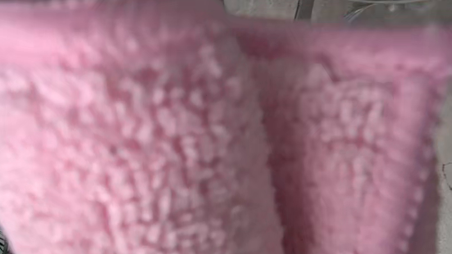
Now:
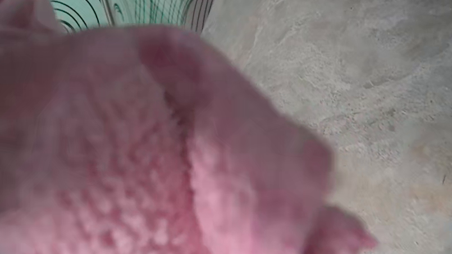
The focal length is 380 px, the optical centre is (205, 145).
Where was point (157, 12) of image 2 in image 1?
out of view
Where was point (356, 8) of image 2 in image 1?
out of view
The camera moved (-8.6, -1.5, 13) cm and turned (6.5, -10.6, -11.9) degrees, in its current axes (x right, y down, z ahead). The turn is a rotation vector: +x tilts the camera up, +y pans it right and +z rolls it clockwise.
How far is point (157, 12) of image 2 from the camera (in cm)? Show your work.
Match in image 1: out of view, so can't triangulate
Depth by eye ≈ 58.4 cm
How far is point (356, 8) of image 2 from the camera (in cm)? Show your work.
Match in image 1: out of view, so can't triangulate
Depth by eye ≈ 37.6 cm
